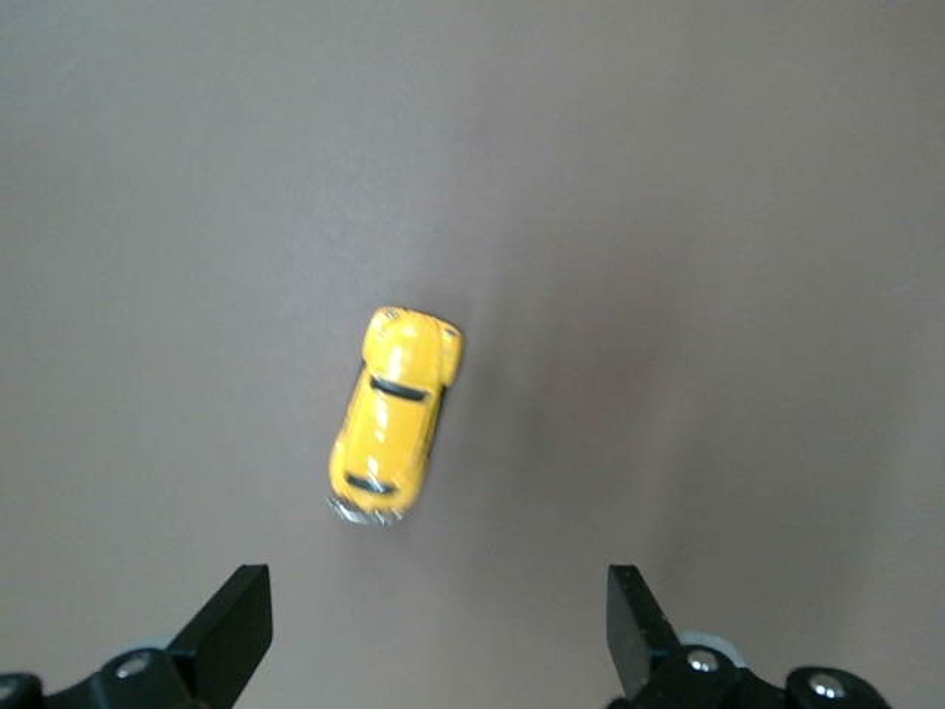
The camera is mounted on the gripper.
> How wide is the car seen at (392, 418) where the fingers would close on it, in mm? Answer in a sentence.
The breadth of the car seen at (392, 418) is about 44 millimeters.
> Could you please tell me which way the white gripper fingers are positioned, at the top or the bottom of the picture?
The gripper fingers are at the bottom of the picture, but they're black rather than white.
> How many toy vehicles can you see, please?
There is one toy vehicle in view.
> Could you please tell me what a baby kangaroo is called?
A joey.
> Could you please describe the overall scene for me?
A small yellow toy car rests on a plain grey surface, seen from above. The two black fingers of a gripper reach in from the bottom corners, and soft shadows fall across the right side of the surface.
